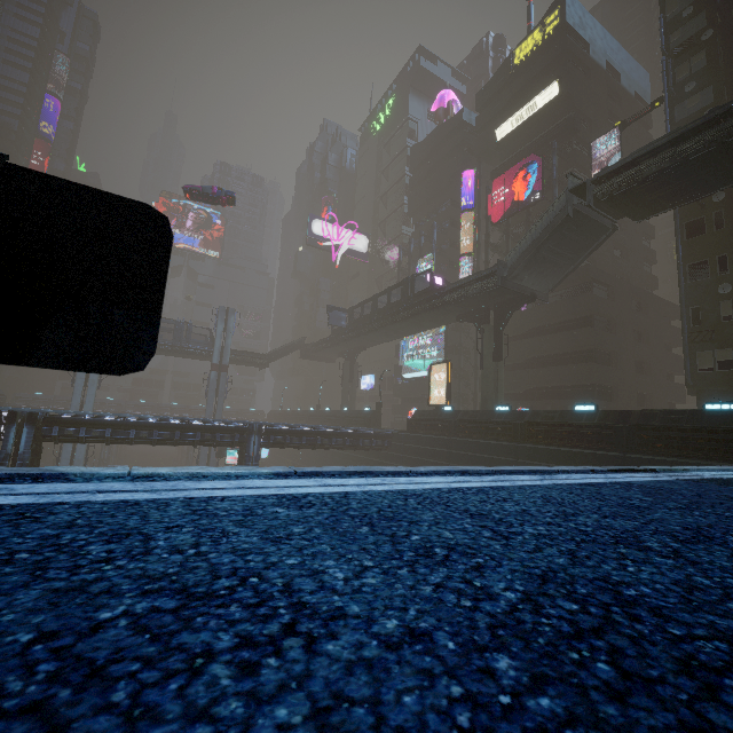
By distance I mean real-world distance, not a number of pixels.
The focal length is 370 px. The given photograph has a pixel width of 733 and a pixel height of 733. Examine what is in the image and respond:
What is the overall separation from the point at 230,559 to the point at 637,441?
2109 cm

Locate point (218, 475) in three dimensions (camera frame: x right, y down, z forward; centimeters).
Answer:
(-118, 87, 291)

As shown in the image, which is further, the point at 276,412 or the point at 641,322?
the point at 276,412

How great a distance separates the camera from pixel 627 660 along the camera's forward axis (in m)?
0.80

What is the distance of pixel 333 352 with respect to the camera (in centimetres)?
5706

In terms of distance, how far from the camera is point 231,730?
56 cm

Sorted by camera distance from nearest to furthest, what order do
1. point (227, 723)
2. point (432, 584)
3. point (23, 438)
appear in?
1. point (227, 723)
2. point (432, 584)
3. point (23, 438)

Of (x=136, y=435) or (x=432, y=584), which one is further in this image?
(x=136, y=435)

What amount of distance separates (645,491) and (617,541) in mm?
2309

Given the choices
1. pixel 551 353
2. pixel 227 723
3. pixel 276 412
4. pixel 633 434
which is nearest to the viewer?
pixel 227 723

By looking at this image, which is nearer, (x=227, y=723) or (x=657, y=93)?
(x=227, y=723)

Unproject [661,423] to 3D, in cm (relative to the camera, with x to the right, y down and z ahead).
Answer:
(1347, 259, 1673)

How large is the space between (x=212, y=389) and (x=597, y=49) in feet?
193

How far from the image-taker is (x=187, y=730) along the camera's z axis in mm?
552

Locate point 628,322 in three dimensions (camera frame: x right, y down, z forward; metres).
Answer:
(23.94, -4.03, 33.53)

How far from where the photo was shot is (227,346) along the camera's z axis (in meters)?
50.2

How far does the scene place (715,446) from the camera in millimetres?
14930

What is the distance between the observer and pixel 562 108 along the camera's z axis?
120ft

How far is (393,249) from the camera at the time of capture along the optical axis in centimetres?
7025

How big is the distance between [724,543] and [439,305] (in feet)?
104

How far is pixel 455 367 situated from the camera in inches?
1789

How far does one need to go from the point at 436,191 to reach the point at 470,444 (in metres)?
39.8

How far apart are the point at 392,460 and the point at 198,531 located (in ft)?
110
